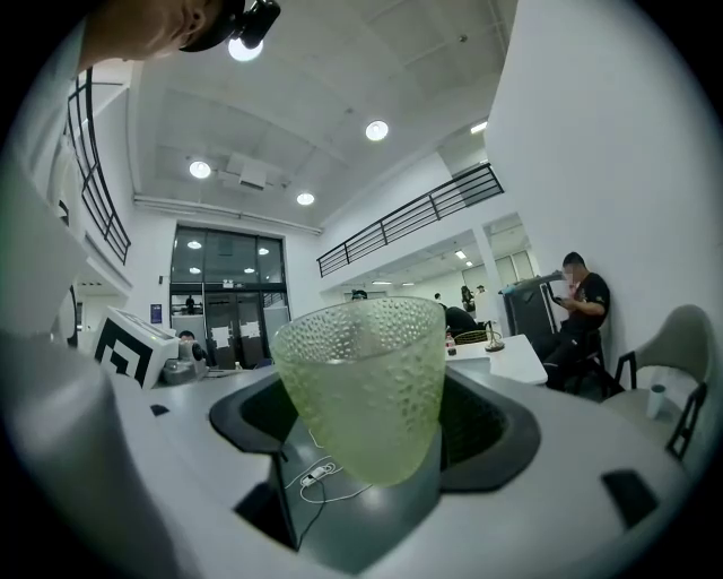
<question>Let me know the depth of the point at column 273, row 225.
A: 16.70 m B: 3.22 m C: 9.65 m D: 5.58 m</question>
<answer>D</answer>
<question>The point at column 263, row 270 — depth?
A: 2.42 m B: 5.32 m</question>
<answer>B</answer>
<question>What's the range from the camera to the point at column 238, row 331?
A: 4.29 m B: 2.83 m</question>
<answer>A</answer>
